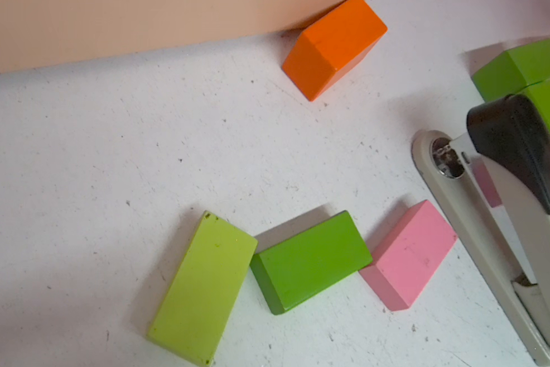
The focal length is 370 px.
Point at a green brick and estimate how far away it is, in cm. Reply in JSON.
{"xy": [295, 268], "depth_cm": 17.9}
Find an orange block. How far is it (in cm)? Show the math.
Location: (333, 45)
Edge pixels: (292, 80), (372, 11)
Span in pixels = √((372 - 292)² + (80 - 11)²) = 106 px
Real span ≈ 6.2 cm
Distance from the camera = focal length × real span / span in pixels = 370 × 6.2 / 106 = 21.6 cm
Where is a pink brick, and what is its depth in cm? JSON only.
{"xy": [411, 252], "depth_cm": 20.3}
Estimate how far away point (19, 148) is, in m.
0.17
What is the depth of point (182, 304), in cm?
15.9
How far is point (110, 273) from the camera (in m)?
0.17
